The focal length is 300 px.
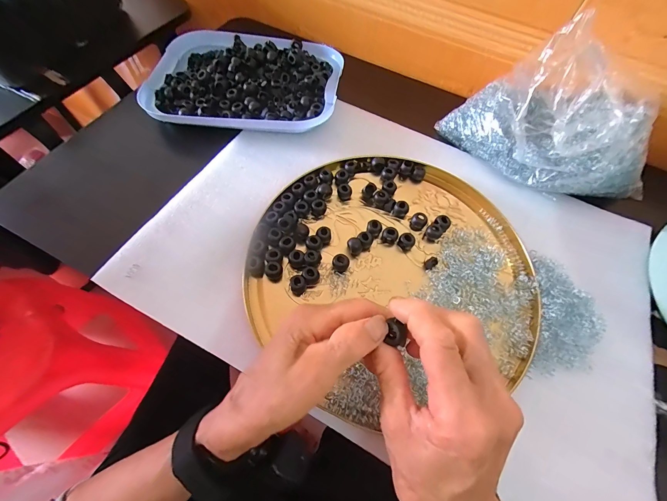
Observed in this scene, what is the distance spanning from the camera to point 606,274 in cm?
34.0

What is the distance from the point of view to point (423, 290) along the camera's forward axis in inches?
12.14

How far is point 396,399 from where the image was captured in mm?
180

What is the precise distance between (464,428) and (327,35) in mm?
556

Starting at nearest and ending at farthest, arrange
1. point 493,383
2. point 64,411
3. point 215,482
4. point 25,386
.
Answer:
point 493,383 → point 215,482 → point 25,386 → point 64,411

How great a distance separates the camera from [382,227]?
330 millimetres

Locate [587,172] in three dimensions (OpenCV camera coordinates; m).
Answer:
(0.284, -0.087, 0.334)

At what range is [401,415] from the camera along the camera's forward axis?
0.175 metres

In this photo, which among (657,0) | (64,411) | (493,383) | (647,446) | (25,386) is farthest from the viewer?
(64,411)

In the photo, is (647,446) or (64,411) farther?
(64,411)

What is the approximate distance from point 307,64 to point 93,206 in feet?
1.102

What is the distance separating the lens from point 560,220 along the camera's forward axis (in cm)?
38.2

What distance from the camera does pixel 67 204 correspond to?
35.9 cm

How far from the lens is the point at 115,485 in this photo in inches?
8.63

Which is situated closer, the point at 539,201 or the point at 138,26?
the point at 539,201

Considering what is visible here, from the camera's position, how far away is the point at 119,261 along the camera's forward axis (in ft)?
0.976

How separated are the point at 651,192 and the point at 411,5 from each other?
0.407 m

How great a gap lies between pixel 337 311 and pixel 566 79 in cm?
29.7

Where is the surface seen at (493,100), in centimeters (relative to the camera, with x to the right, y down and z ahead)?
(19.6, -18.3, 36.6)

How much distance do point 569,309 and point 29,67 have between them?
0.662 m

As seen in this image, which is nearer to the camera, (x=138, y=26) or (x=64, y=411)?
(x=138, y=26)

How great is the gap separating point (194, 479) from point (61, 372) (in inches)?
19.17

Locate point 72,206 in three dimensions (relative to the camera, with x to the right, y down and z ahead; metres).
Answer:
(-0.316, -0.053, 0.363)
